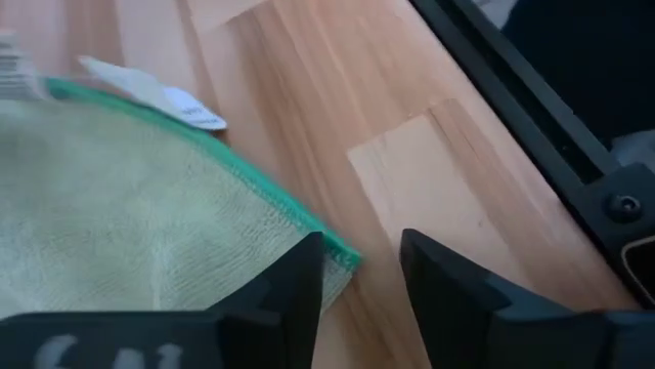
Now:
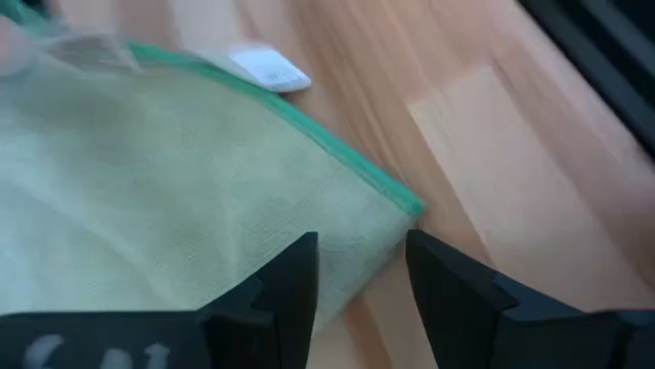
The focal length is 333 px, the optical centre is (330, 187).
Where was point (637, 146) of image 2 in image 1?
moved
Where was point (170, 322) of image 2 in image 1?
on the gripper
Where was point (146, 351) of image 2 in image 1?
on the gripper
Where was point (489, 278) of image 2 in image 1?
on the gripper
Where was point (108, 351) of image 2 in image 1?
on the gripper
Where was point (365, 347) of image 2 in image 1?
out of view
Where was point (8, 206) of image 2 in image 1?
out of view
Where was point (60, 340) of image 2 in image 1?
on the gripper
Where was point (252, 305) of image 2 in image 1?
on the gripper
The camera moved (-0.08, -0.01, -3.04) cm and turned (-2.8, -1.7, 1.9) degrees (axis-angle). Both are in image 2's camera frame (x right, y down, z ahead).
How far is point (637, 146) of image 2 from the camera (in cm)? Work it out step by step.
Same point in image 1: it moved, so can't triangulate
Depth ≈ 10.0 cm
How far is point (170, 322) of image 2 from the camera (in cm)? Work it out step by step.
Same point in image 1: it moves with the camera, so can't triangulate
Depth ≈ 3.5 cm
